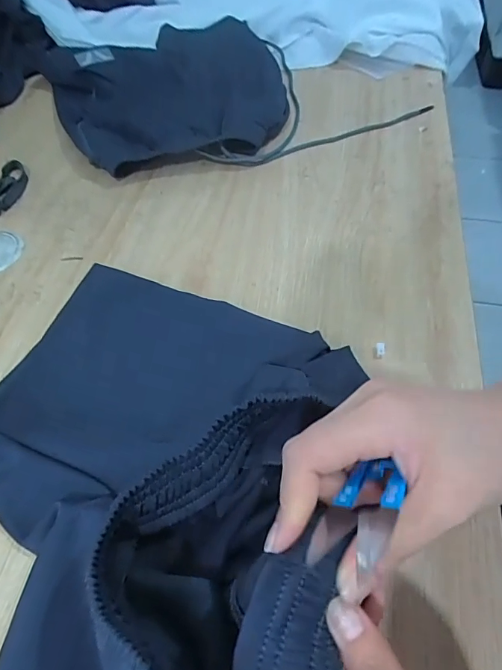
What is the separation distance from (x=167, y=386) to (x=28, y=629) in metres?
0.18

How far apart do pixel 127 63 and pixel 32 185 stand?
0.27m

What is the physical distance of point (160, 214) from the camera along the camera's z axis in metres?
0.51

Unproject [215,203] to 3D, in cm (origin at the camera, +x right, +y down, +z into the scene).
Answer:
(-4.1, -15.2, 51.3)

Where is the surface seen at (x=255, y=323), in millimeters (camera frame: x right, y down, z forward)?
(4, -10, 396)

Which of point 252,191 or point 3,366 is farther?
point 252,191

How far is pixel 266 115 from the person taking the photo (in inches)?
21.44

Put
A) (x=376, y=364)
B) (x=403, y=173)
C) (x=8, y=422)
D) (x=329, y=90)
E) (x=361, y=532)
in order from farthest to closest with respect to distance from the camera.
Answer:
(x=329, y=90) → (x=403, y=173) → (x=376, y=364) → (x=8, y=422) → (x=361, y=532)

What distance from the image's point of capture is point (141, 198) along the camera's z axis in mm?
522

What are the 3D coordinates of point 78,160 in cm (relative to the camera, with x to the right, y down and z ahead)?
(-22.6, -22.7, 57.0)

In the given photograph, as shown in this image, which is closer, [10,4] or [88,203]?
[88,203]

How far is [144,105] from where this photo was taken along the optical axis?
1.913 feet

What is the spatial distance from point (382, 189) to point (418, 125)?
14.9cm

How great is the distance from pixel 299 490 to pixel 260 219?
35.6 centimetres

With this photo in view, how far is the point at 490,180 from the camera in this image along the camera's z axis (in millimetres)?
1790

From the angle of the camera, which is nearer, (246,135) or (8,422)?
(8,422)

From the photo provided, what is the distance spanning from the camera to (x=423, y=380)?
382 mm

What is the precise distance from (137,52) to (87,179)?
0.28 meters

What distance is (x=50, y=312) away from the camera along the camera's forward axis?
0.43 meters

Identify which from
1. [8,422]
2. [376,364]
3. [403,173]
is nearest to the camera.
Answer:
[8,422]

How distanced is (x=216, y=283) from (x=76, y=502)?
0.768 ft

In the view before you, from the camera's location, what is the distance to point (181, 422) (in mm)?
351

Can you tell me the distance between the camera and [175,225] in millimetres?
501
